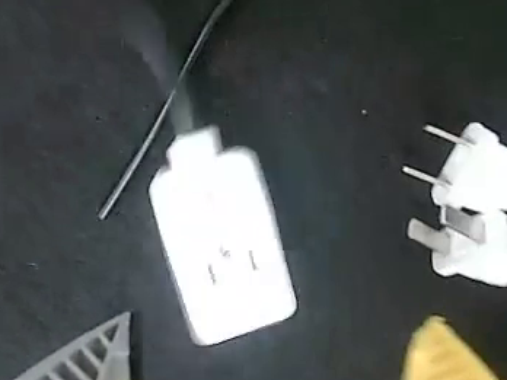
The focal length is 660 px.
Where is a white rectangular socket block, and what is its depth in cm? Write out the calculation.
Position in the image: (210, 198)
Opposite edges: (190, 133), (249, 331)
Apparent size = sqrt((249 - 190)^2 + (331 - 133)^2) = 207 px
Real size: about 6.0 cm
Distance from the camera = focal length * real size / apparent size = 660 * 6.0 / 207 = 19.1 cm
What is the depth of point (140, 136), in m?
0.196
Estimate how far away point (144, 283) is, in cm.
21.3
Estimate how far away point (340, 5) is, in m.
0.180
